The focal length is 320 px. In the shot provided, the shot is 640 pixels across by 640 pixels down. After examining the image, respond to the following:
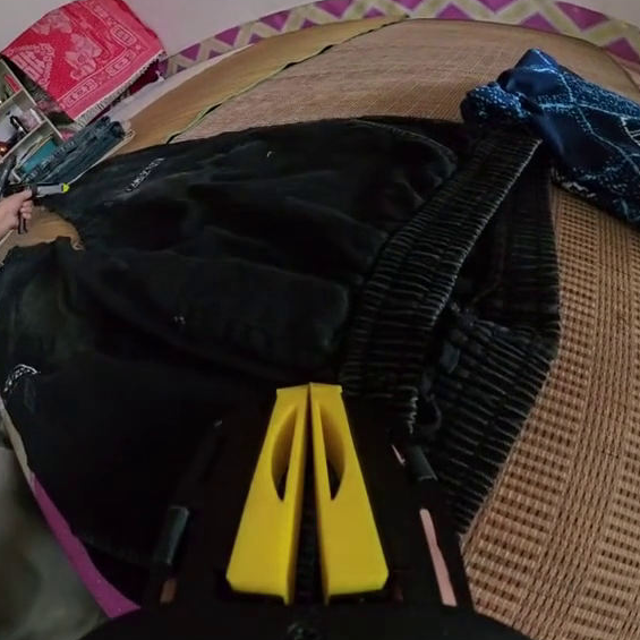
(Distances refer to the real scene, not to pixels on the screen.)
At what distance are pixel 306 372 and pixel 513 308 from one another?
18.0cm

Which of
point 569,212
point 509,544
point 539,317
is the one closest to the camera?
point 509,544

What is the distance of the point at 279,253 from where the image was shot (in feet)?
1.11

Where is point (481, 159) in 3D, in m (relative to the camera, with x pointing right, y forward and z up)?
(0.179, 0.320, 0.189)

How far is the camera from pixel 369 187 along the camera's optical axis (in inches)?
13.79

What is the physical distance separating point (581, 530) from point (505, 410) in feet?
0.36

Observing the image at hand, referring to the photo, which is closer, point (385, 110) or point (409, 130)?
point (409, 130)

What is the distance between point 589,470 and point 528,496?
0.06 m

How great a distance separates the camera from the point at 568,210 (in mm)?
319

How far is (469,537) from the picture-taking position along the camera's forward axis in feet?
0.56

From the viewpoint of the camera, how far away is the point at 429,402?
0.20 meters

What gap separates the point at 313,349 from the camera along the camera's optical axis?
0.25m

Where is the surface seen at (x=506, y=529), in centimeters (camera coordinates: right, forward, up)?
(13.4, 16.6, -13.8)

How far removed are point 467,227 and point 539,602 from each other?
0.31m

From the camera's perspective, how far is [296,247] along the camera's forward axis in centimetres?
33.1

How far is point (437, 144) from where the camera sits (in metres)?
0.36

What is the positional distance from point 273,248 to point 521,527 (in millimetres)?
342

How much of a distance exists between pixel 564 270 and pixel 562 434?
6.79 inches

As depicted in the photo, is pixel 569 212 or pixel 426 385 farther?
pixel 569 212

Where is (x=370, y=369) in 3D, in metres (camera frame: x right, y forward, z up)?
(0.037, 0.228, -0.035)

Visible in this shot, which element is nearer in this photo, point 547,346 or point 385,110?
point 547,346

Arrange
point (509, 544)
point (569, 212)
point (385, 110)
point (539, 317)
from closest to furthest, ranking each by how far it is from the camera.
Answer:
point (509, 544)
point (539, 317)
point (569, 212)
point (385, 110)

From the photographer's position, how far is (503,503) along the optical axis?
0.582ft
